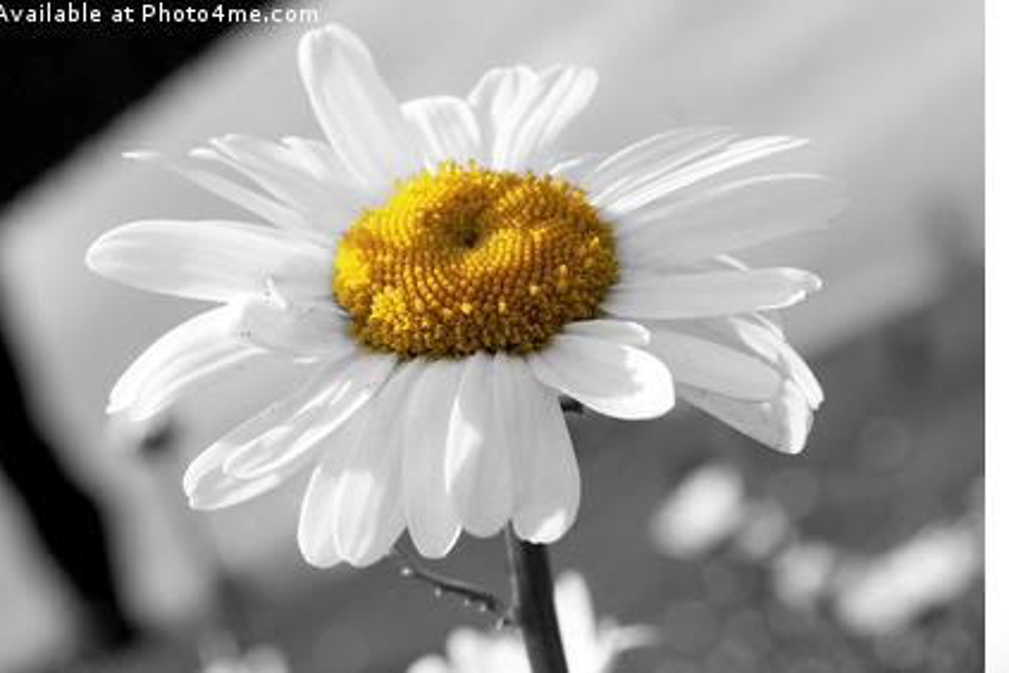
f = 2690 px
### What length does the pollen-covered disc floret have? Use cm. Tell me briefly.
1.9 cm.

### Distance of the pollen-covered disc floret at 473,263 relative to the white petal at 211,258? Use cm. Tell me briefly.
Roughly 1.9 cm in a straight line.

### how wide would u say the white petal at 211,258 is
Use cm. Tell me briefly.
I'd say 0.5 cm.

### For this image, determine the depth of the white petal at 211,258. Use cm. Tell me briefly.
Roughly 18.8 cm.

